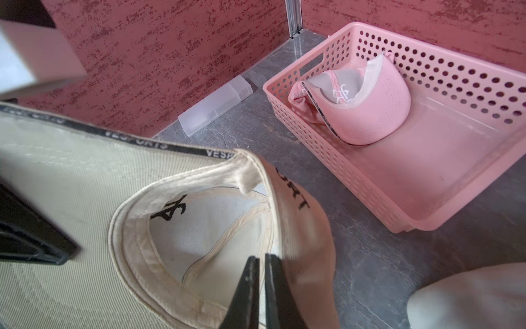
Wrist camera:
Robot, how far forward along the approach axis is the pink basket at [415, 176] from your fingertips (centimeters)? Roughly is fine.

19 cm more.

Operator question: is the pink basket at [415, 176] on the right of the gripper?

Yes

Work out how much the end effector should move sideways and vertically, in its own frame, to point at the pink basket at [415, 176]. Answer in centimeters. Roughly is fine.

It's 25 cm to the right and 6 cm down.

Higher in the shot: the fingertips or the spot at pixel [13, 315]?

The fingertips are higher in the shot.

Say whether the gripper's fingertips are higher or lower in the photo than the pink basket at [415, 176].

In the photo, the gripper's fingertips appear lower than the pink basket at [415, 176].

